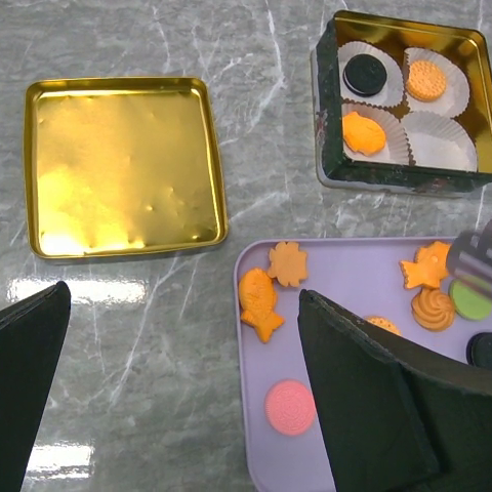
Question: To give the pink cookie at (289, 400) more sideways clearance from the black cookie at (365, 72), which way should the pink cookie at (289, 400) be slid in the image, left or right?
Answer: left

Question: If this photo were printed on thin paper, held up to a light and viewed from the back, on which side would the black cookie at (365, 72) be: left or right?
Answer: left

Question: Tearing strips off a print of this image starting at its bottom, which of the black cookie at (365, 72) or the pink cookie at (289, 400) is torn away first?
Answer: the pink cookie

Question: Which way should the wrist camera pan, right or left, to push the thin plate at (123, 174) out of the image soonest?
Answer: right

